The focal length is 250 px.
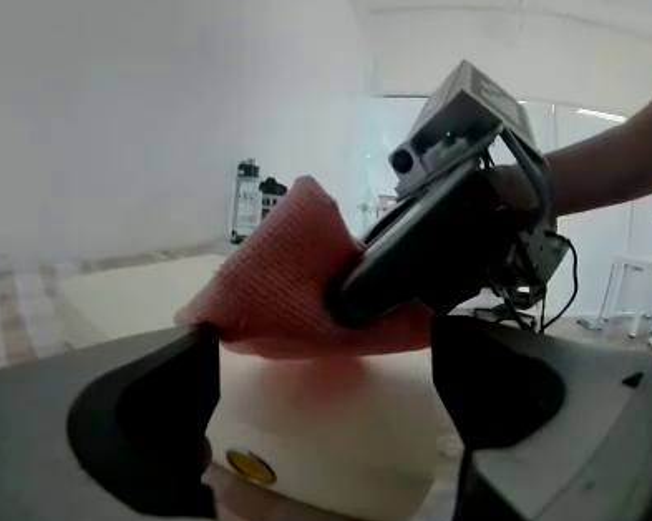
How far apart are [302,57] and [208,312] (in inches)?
46.49

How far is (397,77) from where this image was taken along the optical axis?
187.9 cm

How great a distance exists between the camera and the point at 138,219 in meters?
0.490

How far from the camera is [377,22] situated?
1.518 meters

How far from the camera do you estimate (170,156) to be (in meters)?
0.515

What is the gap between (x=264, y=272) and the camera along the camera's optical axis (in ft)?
0.304

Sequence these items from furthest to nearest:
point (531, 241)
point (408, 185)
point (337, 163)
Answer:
point (337, 163)
point (408, 185)
point (531, 241)

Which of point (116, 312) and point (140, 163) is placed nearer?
point (116, 312)

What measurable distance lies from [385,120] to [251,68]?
1.895 meters

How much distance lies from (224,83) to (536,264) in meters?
0.801

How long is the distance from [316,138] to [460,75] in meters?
1.147

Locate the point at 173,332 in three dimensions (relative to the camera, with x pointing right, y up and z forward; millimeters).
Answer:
(-59, -30, 91)

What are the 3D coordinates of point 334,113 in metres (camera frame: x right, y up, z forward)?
(0.047, 0.833, 1.261)

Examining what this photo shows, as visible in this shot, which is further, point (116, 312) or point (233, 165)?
point (233, 165)

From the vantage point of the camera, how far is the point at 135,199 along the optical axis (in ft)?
1.536

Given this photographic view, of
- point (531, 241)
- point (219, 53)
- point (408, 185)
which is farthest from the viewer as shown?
point (219, 53)

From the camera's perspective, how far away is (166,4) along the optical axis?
318 mm

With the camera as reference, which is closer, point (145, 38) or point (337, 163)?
point (145, 38)

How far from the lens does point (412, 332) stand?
0.427ft

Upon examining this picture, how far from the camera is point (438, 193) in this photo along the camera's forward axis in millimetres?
108

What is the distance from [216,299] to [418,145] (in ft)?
0.504

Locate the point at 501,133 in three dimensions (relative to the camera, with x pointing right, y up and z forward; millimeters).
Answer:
(96, 64, 106)

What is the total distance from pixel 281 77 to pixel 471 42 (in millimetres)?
2034
